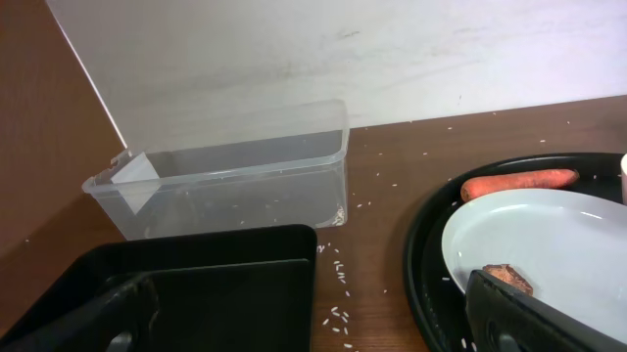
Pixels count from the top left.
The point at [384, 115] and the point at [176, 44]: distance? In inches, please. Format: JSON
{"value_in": 16.0}
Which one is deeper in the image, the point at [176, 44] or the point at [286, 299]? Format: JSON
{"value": "point at [176, 44]"}
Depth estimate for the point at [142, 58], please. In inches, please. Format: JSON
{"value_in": 23.6}
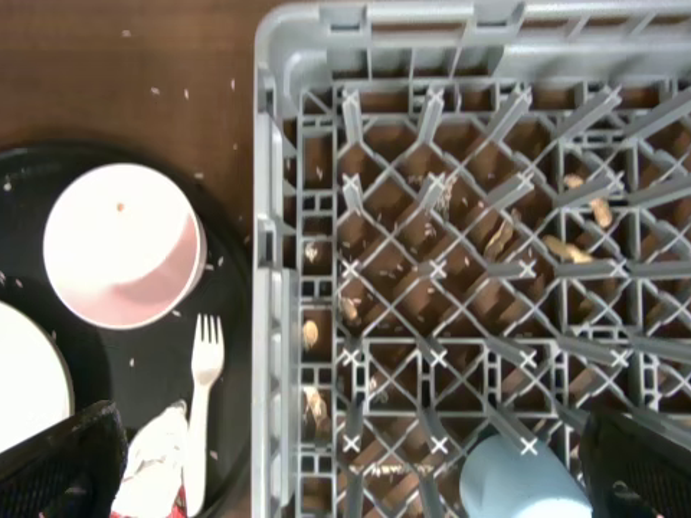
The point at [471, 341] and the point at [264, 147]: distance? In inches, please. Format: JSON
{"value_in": 8.1}
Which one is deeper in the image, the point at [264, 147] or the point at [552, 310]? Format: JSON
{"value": "point at [552, 310]"}
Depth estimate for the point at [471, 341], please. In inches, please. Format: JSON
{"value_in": 13.9}
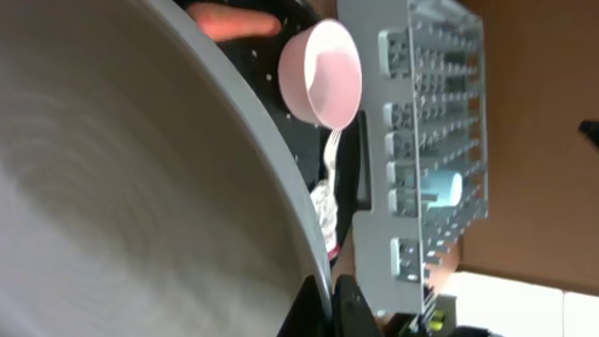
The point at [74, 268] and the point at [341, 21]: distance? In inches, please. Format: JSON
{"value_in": 18.7}
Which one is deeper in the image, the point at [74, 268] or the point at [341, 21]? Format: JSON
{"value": "point at [341, 21]"}
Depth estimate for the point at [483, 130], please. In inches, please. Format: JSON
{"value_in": 34.7}
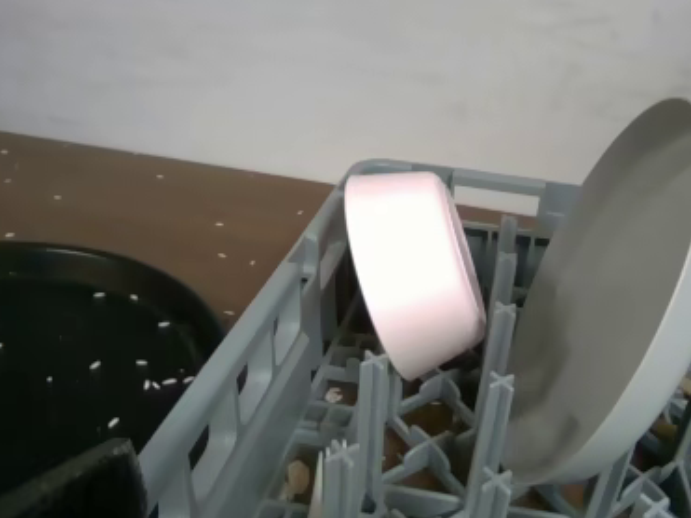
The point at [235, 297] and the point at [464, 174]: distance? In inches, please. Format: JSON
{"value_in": 7.5}
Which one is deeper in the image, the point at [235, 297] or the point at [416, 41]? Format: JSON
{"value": "point at [416, 41]"}
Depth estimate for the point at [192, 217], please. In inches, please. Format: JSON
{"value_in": 22.8}
